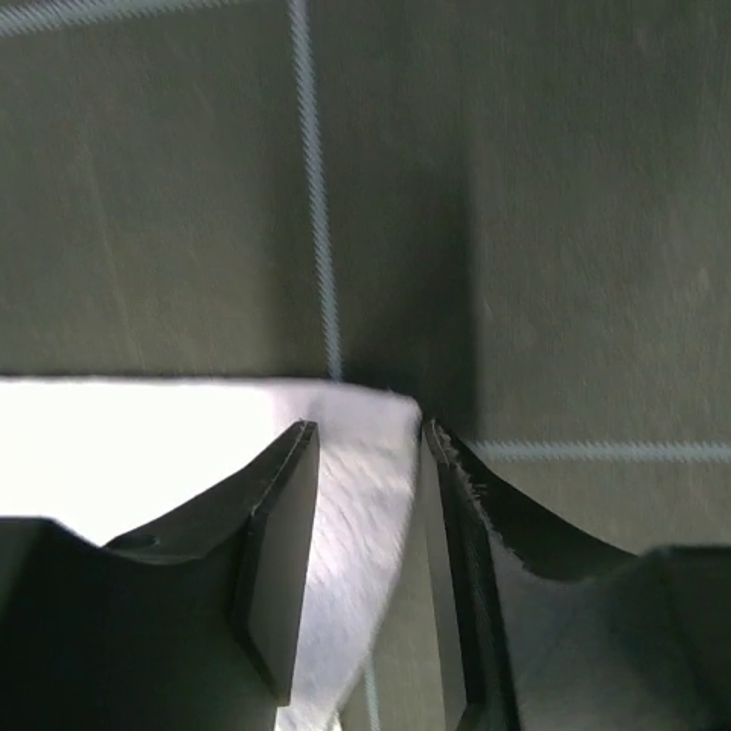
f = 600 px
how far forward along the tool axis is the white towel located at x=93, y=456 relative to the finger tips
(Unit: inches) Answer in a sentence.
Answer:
Looking down the gripper's axis, the fingertips are behind the white towel located at x=93, y=456 by 0.3 in.
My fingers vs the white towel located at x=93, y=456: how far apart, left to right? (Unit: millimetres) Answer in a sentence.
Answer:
The off-center distance of the white towel located at x=93, y=456 from the gripper centerline is 79 mm left.
